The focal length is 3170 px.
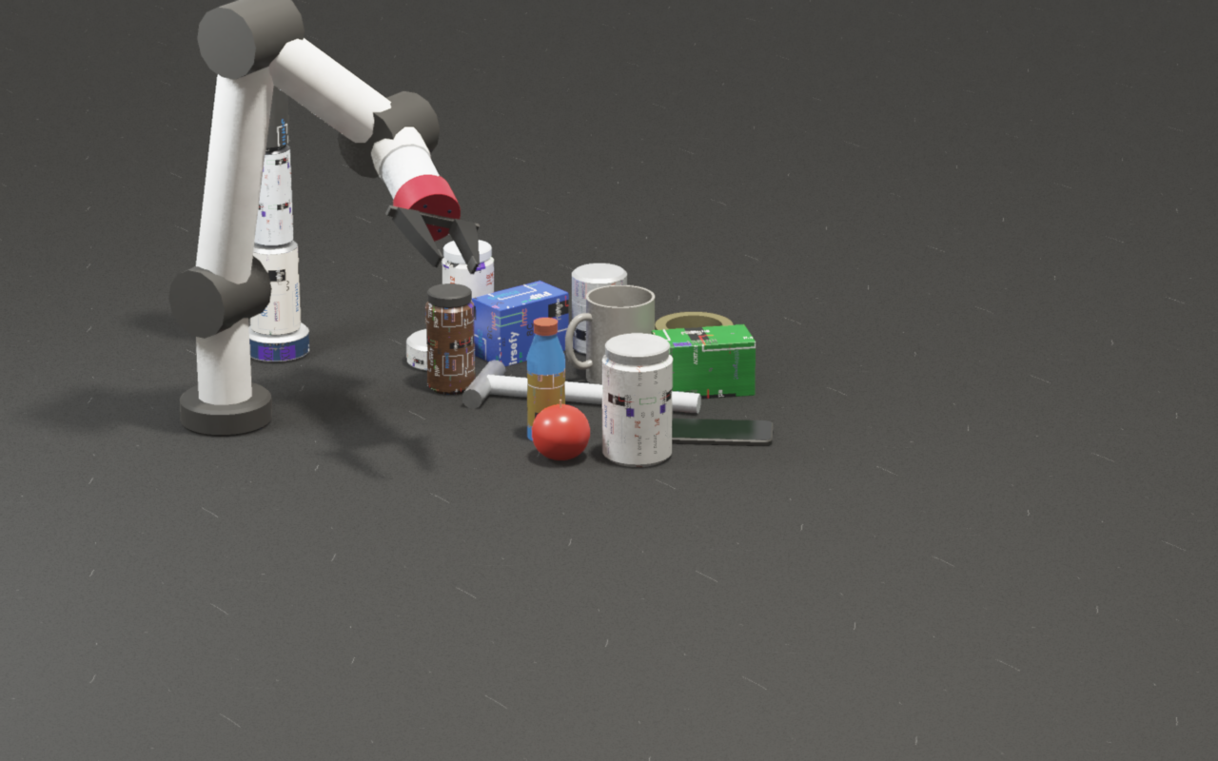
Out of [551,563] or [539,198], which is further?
[539,198]

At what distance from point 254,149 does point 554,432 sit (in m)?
0.502

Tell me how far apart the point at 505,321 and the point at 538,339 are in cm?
27.3

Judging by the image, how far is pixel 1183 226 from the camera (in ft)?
15.667

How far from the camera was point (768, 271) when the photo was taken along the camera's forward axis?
15.036 feet

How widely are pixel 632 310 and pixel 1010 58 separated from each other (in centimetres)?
179.4

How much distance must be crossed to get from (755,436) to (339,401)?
21.65 inches

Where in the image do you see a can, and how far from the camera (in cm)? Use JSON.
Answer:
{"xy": [275, 201], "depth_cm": 416.5}

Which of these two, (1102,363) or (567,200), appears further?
(567,200)

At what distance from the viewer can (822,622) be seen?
11.392ft

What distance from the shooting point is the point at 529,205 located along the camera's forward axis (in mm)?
4876

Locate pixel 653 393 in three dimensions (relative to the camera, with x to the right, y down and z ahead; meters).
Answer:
(0.054, 0.016, 3.854)

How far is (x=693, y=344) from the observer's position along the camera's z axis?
13.386ft

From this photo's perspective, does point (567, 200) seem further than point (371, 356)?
Yes

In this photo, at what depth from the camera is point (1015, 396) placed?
4.115m

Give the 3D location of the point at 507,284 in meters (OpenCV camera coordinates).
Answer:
(-0.145, -0.137, 4.530)

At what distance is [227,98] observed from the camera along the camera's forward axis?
3827 mm

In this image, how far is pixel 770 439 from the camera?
395.4 centimetres
